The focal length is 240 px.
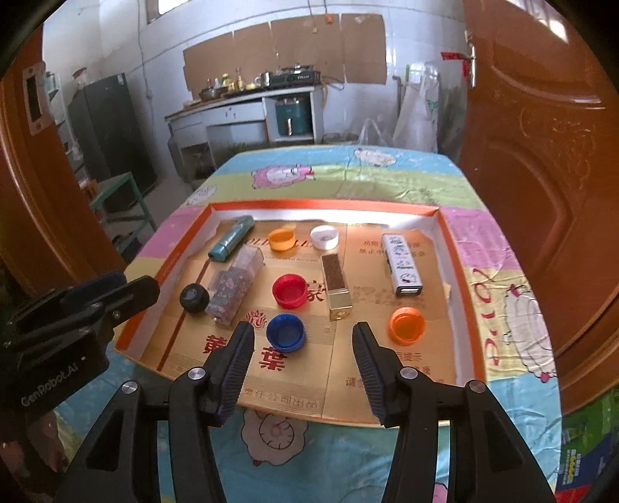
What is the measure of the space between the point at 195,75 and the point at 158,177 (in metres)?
1.340

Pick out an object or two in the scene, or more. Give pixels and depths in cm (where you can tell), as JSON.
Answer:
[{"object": "tray", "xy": [450, 232]}, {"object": "black cap", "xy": [194, 298], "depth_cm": 21.0}]

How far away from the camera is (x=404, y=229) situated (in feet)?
0.880

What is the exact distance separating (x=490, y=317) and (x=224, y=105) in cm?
180.1

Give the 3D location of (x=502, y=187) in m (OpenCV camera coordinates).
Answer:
(0.596, -0.233, 0.510)

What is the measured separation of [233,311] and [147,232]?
1797 millimetres

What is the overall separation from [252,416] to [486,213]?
15.78 inches

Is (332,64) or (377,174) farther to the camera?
(332,64)

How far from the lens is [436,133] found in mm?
1065

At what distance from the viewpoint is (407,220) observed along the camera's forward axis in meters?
0.262

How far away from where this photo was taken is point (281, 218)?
30.0 cm

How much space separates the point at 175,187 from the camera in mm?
2118

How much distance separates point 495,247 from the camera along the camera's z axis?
23.8 centimetres

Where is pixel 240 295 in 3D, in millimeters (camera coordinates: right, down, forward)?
(-58, 28, 210)

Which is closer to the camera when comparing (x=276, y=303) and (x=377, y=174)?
(x=276, y=303)

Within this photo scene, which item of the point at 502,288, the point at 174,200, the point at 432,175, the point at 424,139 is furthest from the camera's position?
the point at 174,200

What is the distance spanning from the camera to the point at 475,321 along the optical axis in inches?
5.72

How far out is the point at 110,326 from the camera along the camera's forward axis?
9.1cm
